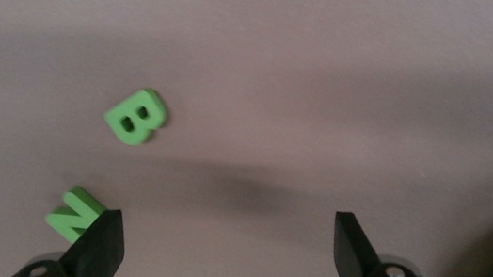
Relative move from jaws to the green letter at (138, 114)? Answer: 2.1 inches to the left, 1.8 inches up and 1.9 inches forward to get there.
